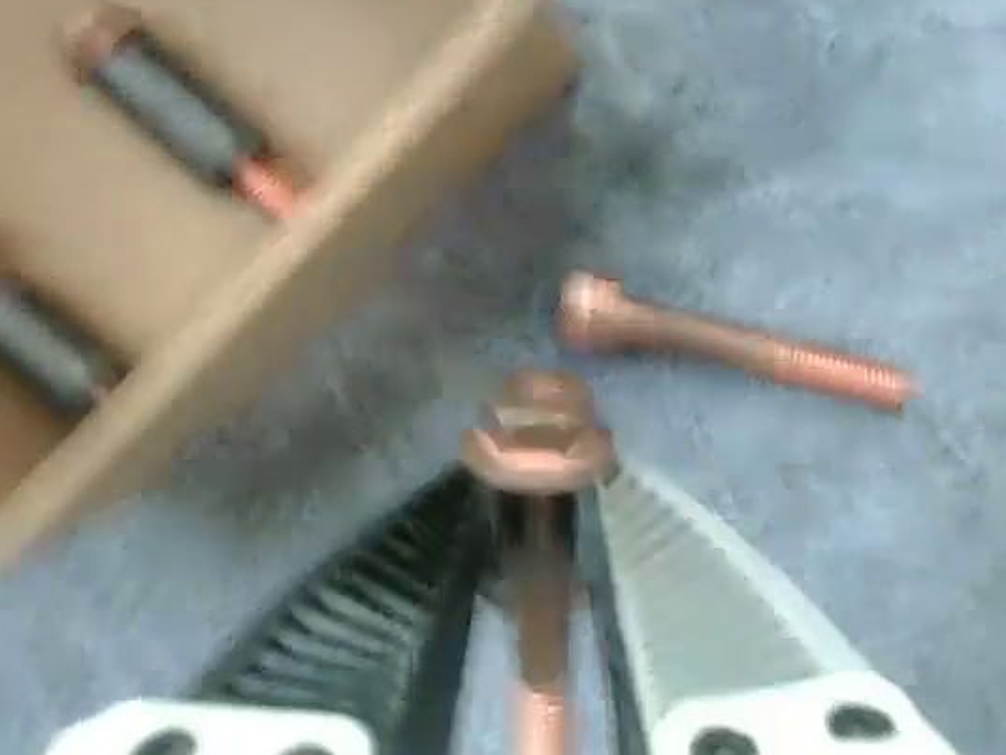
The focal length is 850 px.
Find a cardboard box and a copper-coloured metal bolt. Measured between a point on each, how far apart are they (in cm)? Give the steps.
Cardboard box: pixel (394, 51), depth ≈ 20.3 cm
Copper-coloured metal bolt: pixel (603, 319), depth ≈ 19.1 cm
Offset across the image ≈ 8.1 cm
Depth offset = 20.3 - 19.1 = 1.2 cm
Distance = √(offset across the image² + depth offset²) = √(8.1² + 1.2²) = 8.2 cm
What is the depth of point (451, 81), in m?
0.147
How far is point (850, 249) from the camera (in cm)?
19.2
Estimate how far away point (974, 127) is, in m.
0.186
